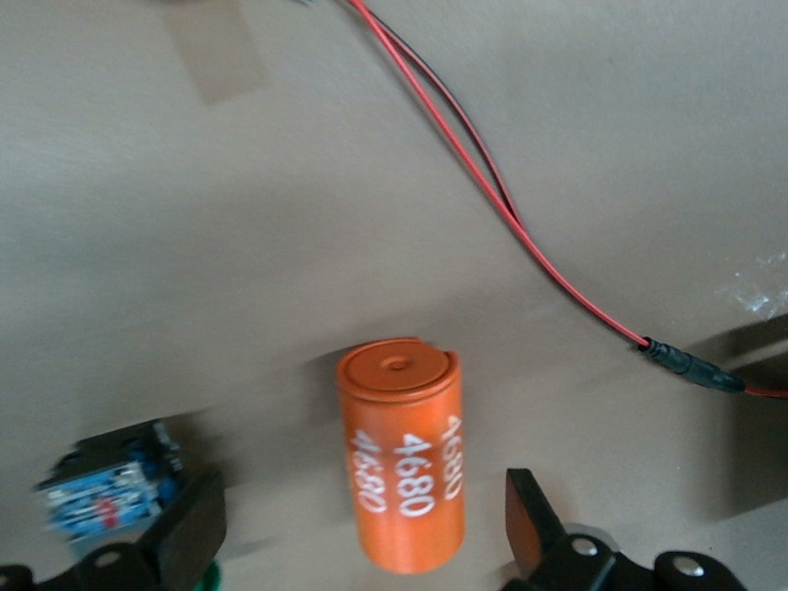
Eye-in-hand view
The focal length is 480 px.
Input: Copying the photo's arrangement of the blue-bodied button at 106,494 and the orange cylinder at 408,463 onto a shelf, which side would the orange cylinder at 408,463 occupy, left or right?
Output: right
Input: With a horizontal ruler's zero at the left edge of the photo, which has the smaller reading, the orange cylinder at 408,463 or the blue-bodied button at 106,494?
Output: the blue-bodied button
